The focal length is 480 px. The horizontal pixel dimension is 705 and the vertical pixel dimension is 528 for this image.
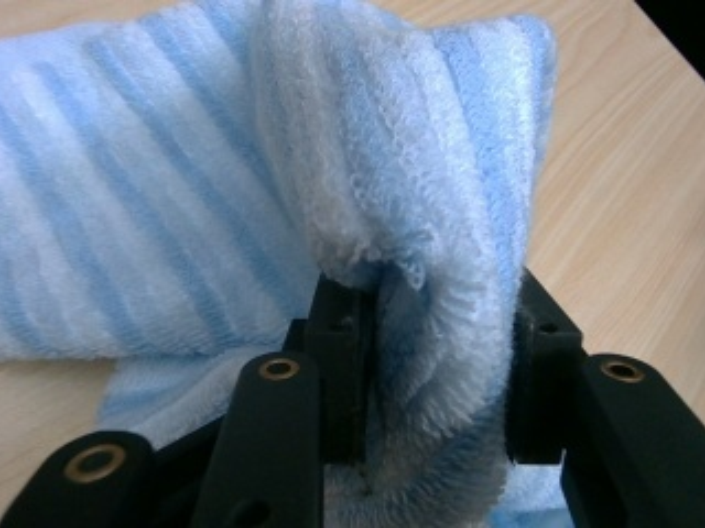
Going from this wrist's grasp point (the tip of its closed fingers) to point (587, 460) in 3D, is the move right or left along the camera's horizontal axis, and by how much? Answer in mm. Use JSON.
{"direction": "right", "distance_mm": 18}

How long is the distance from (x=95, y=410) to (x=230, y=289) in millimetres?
48

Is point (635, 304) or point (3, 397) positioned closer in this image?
point (3, 397)

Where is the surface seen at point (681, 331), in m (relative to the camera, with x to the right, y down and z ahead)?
(0.154, 0.032, 0.214)

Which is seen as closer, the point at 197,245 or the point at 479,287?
the point at 479,287

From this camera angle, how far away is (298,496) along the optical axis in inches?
1.93

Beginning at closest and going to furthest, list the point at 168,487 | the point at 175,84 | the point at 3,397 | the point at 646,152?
1. the point at 168,487
2. the point at 3,397
3. the point at 175,84
4. the point at 646,152

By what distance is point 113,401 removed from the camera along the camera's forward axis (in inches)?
4.76

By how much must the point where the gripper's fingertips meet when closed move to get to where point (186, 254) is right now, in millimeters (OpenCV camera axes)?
(-64, -10, 29)

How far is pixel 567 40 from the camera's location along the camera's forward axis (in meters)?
0.265

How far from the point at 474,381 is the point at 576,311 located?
14.3cm

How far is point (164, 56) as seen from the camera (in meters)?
0.159

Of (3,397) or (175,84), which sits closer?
(3,397)

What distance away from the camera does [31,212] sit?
14.2 centimetres

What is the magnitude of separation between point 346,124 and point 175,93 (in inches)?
3.92

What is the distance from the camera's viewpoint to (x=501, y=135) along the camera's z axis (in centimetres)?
8.4

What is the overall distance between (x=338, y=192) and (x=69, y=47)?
136 mm

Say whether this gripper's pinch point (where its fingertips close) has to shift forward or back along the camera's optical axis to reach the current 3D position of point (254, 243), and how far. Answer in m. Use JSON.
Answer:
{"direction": "forward", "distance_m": 0.029}

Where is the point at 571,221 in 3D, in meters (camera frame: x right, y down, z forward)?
(0.102, -0.020, 0.216)

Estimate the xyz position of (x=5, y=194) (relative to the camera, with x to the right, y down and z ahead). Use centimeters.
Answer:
(-10.0, -2.0, 14.3)

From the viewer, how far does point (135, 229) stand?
0.143 m

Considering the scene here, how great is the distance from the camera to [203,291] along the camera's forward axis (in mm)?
127

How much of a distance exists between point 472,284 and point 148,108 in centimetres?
13.0

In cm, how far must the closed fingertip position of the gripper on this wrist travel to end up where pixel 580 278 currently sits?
12.5

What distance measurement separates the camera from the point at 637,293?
0.700ft

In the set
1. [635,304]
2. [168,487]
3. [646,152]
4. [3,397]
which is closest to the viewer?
[168,487]
